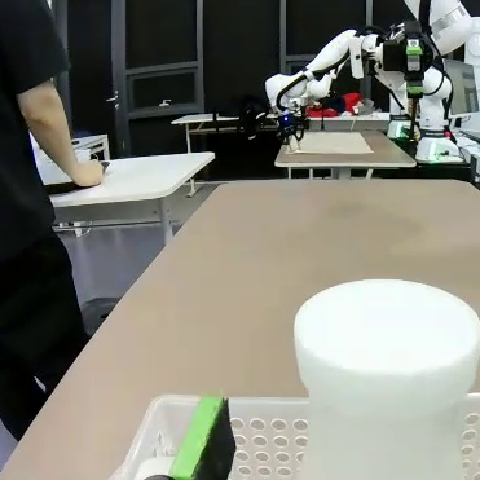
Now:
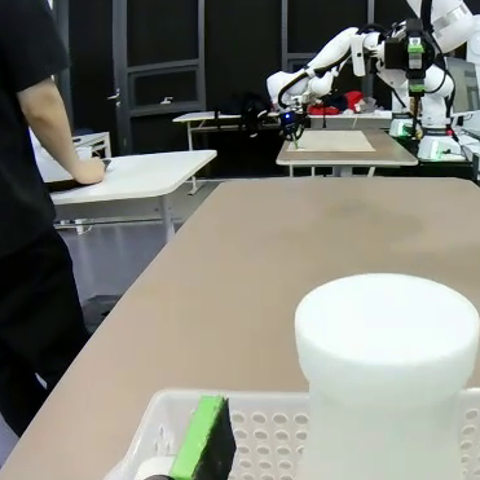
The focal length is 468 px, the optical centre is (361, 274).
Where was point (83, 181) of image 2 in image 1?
[82, 184]
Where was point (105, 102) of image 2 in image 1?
[103, 105]
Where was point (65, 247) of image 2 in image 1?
[64, 250]
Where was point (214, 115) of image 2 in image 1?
[212, 117]
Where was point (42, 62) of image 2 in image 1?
[41, 64]
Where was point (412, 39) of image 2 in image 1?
[410, 41]
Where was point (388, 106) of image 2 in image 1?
[386, 108]
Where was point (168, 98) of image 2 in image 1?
[167, 101]
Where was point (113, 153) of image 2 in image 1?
[111, 155]
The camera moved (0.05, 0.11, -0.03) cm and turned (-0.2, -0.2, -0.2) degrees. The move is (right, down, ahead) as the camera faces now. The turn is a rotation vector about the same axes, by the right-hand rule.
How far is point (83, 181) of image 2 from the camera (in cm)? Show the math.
Same point in image 1: (82, 184)
Lens distortion: too large to triangulate
Estimated depth ≈ 108.6 cm
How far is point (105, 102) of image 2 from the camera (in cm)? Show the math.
Same point in image 1: (103, 105)
Lens distortion: too large to triangulate
Estimated depth ≈ 436.3 cm
